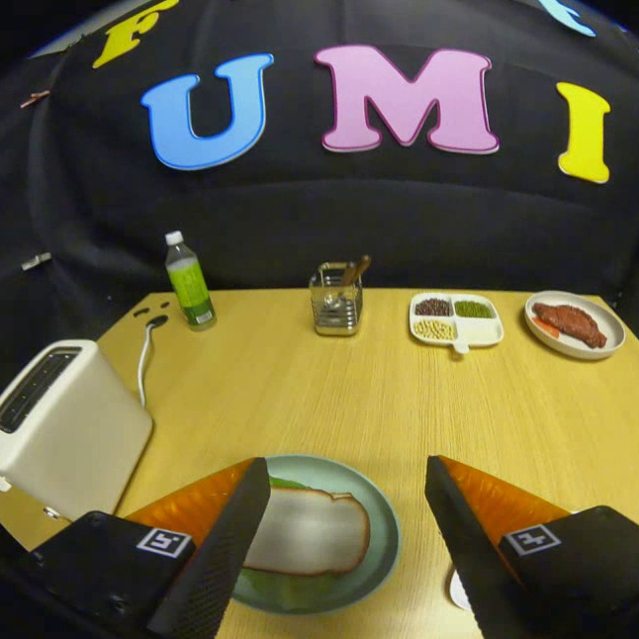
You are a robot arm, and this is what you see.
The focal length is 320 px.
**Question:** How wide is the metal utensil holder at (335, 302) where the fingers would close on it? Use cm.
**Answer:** 8.2

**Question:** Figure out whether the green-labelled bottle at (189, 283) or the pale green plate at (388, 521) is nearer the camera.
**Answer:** pale green plate

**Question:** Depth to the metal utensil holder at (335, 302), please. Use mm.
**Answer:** 509

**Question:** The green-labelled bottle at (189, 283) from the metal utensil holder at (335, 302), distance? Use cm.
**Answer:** 27.9

